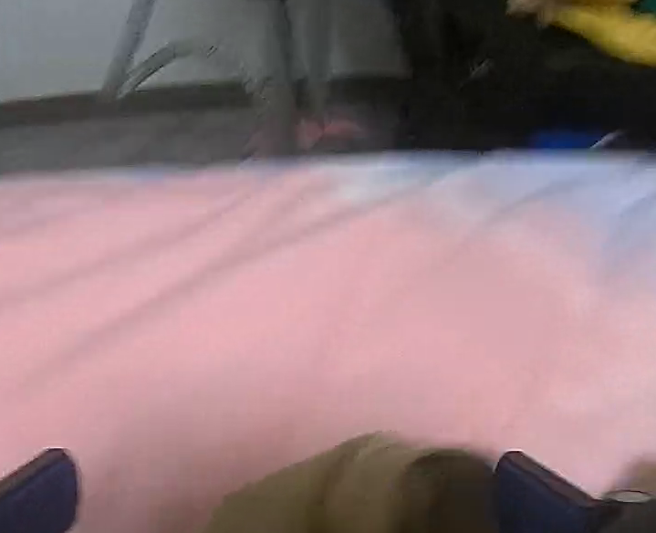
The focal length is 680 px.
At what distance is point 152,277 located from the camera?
0.180 metres

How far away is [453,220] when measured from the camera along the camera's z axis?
0.202 meters

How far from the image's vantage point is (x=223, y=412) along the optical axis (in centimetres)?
15.5

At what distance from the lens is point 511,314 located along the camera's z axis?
18.1cm

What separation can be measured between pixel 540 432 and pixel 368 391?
0.143 ft

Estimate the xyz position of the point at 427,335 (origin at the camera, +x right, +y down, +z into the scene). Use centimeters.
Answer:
(2.6, 1.8, 17.4)

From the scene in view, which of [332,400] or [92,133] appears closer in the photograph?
[332,400]

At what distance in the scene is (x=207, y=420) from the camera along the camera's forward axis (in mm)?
154

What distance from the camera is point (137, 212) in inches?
7.75

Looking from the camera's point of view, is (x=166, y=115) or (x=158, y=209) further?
(x=166, y=115)

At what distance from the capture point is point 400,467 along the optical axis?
0.126 m

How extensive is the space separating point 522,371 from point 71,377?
113mm

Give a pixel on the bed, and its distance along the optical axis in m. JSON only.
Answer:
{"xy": [190, 317], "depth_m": 0.173}

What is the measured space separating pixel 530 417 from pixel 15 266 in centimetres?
14.5

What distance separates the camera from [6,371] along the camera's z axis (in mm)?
158

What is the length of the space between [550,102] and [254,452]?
2.253ft

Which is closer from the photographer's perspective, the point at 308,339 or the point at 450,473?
the point at 450,473

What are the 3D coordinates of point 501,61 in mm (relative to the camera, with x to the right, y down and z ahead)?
(195, -230, 727)
